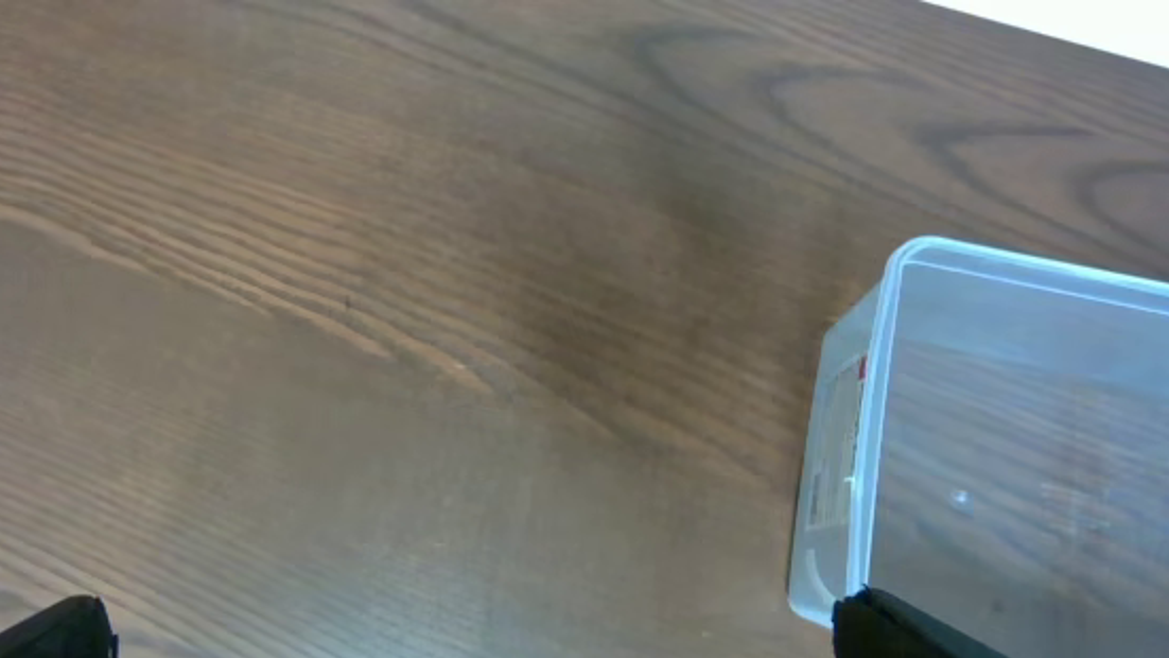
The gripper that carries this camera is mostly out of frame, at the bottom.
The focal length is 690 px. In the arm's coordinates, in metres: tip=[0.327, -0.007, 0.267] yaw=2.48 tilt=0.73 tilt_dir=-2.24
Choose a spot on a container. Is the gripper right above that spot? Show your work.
Container: pixel (987, 501)
Spot straight below the gripper: (492, 590)
Error right in the image ~ 0.269 m
Error up in the image ~ 0.048 m
Image right, in the arm's axes = (cos(yaw), sin(yaw)) = (cos(2.48), sin(2.48)) = (-0.789, 0.614)
Image up, in the arm's axes = (-sin(yaw), cos(yaw)) = (-0.614, -0.789)
Move = error right * image right + error up * image up = 0.269 * (-0.789, 0.614) + 0.048 * (-0.614, -0.789) = (-0.242, 0.127) m
New position = tip + move = (0.327, -0.007) + (-0.242, 0.127) = (0.085, 0.120) m
Distance to move = sqrt((-0.242)**2 + 0.127**2) = 0.273 m
Lined up (within 0.02 m)? 0.273 >= 0.02, so no
